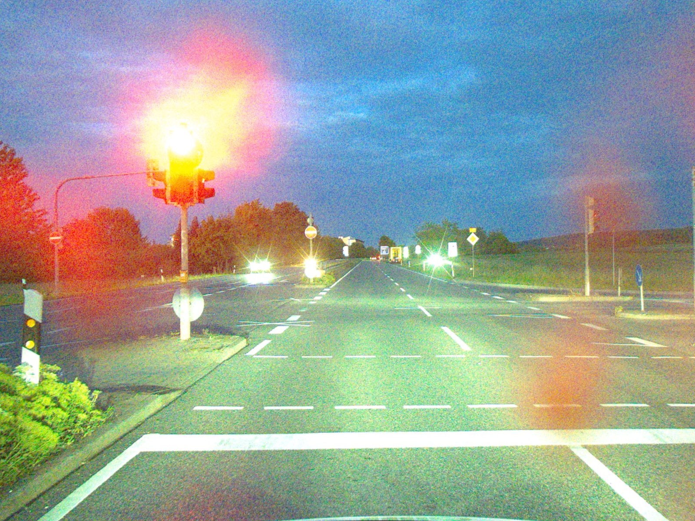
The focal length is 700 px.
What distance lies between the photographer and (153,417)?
6.75m

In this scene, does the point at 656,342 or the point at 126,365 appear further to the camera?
the point at 656,342

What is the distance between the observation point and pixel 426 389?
26.7 feet

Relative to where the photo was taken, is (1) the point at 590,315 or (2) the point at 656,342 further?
(1) the point at 590,315

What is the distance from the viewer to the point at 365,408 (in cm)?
726

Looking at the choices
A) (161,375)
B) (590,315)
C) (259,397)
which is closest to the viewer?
(259,397)

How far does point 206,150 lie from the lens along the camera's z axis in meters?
11.9

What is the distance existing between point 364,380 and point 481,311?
1213 centimetres

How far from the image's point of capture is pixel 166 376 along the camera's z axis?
9.05 metres

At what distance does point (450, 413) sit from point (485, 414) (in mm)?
353

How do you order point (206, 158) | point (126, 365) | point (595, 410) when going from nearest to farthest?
point (595, 410) < point (126, 365) < point (206, 158)

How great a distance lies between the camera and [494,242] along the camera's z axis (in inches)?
1835

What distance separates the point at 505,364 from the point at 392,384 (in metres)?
2.26

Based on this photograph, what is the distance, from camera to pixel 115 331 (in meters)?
15.6

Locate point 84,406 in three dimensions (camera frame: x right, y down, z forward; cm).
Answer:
(-215, 114, 585)

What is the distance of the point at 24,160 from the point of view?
41.2m

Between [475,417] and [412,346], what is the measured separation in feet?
17.7

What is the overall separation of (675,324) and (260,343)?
1016cm

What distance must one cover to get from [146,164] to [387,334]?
26324 mm

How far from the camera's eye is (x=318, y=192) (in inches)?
1424

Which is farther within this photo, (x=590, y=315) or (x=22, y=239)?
(x=22, y=239)

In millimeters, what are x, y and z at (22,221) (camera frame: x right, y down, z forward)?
(-17598, -2037, 38852)

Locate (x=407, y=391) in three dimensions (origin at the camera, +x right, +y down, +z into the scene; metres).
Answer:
(0.68, 1.42, 7.96)
